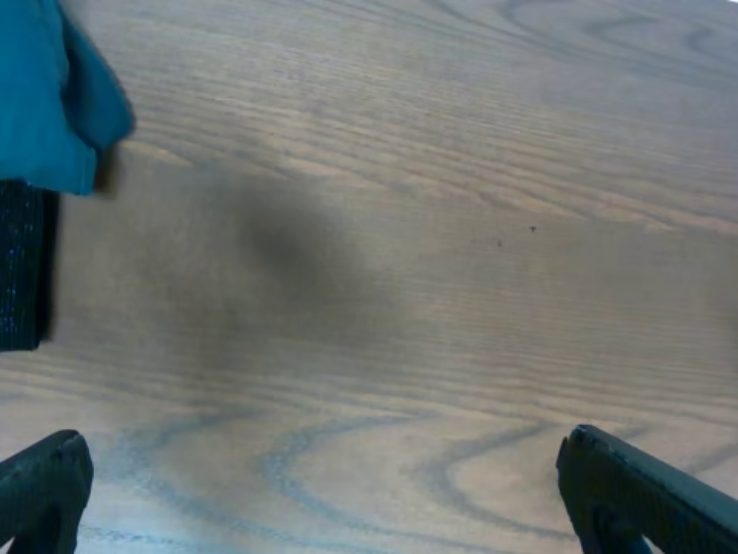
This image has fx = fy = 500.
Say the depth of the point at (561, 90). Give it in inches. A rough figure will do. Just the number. 20
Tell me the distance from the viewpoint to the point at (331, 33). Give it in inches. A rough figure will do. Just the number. 18
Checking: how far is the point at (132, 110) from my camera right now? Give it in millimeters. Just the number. 380
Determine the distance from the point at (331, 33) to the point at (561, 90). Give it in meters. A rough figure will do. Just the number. 0.24
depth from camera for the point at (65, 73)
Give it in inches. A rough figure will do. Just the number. 11
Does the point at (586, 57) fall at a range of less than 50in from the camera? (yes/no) yes
